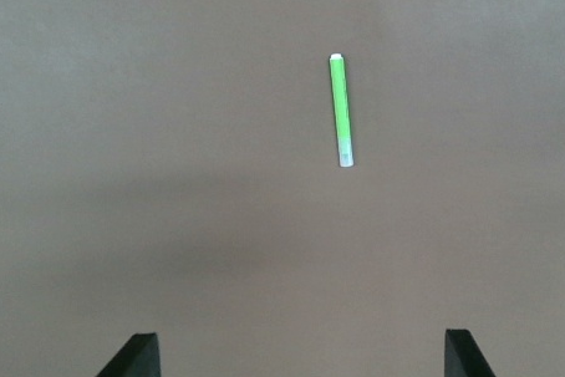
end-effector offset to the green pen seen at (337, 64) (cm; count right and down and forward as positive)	(1.3, -13.5, 40.6)
